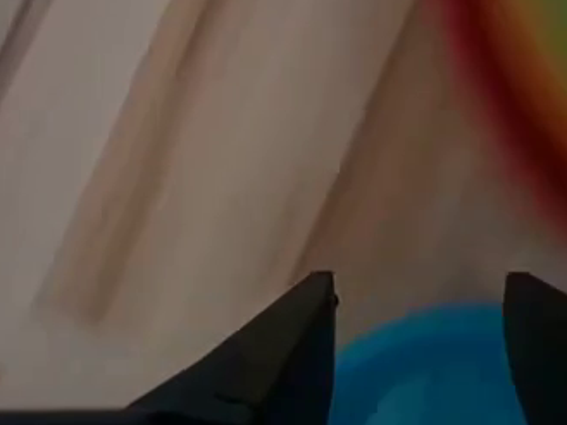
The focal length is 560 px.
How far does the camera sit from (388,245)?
24.2cm

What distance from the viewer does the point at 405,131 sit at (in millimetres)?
240

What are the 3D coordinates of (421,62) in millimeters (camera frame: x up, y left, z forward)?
(66, -61, 239)

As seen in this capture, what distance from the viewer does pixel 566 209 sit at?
153mm

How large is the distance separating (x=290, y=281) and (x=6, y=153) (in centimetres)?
13.0

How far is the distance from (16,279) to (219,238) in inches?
3.38

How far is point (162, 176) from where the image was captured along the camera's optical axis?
249 millimetres

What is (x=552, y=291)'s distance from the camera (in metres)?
0.09

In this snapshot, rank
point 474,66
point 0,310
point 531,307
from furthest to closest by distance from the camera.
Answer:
point 0,310, point 474,66, point 531,307

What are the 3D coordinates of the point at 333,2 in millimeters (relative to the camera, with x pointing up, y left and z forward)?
(91, -22, 241)

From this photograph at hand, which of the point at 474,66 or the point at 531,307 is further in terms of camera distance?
the point at 474,66

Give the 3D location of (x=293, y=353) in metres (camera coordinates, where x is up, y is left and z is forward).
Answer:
(-0.018, -0.002, 0.072)

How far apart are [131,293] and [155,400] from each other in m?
0.19

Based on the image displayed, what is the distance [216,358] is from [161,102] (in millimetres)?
192

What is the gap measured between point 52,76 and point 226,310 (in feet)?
0.40

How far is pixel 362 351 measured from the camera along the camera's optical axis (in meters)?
0.21

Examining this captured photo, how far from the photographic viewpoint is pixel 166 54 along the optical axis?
9.74 inches

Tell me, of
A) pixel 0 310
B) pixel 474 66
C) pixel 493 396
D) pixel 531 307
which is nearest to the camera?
pixel 531 307

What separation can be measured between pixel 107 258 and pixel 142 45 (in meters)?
0.09

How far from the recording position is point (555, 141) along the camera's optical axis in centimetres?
15.1

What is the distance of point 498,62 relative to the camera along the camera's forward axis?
0.15 metres

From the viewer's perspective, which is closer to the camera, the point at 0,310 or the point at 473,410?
the point at 473,410
